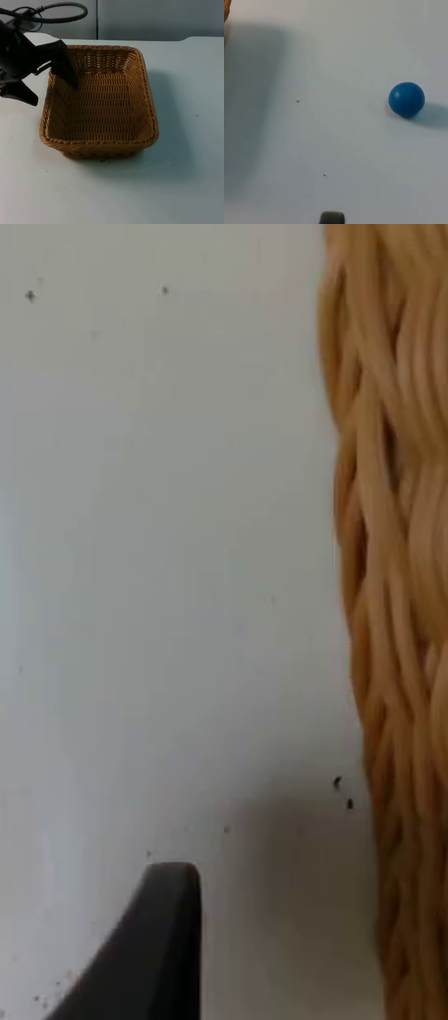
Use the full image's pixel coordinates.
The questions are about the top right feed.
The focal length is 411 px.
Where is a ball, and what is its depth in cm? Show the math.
Pixel: (407, 99)
Edge pixels: (394, 86), (419, 112)
Apparent size = √((419 − 394)² + (112 − 86)²) = 36 px
Real size ≈ 4.3 cm
Distance from the camera = focal length × real size ÷ apparent size = 411 × 4.3 ÷ 36 = 49.1 cm
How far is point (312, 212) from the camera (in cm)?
42.7
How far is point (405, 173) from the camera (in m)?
0.46
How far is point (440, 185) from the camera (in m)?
0.45
